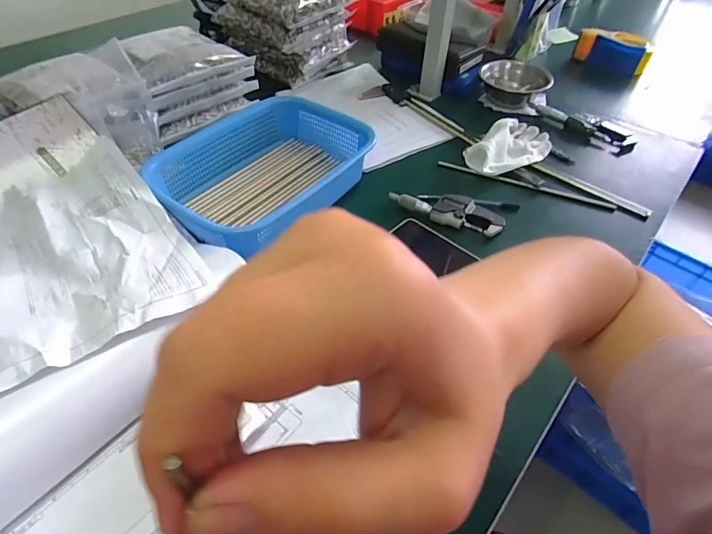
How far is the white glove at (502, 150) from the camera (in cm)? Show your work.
Opposite edges: (464, 160), (547, 133)
Real size ≈ 14.1 cm
Apparent size = sqrt((547 - 464)^2 + (160 - 133)^2) = 87 px
Focal length ≈ 440 px
Distance = focal length * real size / apparent size = 440 * 14.1 / 87 = 71.3 cm
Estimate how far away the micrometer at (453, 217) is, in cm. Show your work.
Opposite edges: (390, 199), (504, 218)
Real size ≈ 15.9 cm
Apparent size = sqrt((504 - 390)^2 + (218 - 199)^2) = 116 px
Distance = focal length * real size / apparent size = 440 * 15.9 / 116 = 60.3 cm
